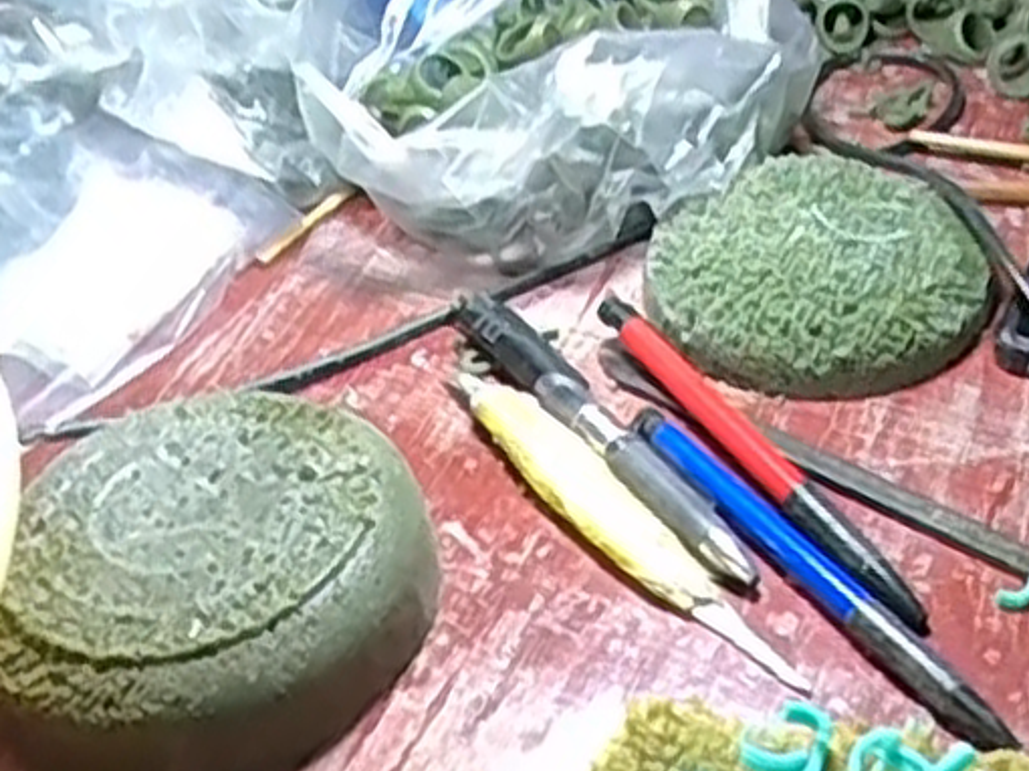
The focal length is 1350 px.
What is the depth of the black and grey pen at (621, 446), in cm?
37.9
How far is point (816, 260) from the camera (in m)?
0.417
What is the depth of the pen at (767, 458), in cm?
36.8
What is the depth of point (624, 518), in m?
0.351
